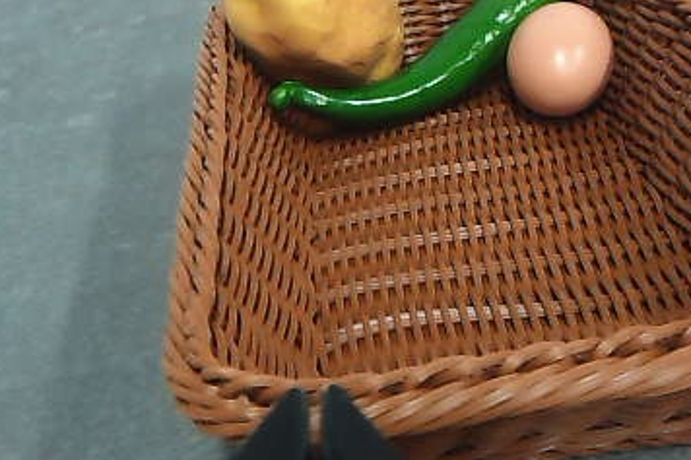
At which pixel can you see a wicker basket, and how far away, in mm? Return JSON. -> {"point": [264, 319], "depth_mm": 270}
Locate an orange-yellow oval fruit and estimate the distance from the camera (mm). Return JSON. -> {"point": [311, 6], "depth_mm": 356}
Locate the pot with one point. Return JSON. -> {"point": null}
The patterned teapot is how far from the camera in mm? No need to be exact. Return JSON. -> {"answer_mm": null}
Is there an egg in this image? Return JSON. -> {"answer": true}
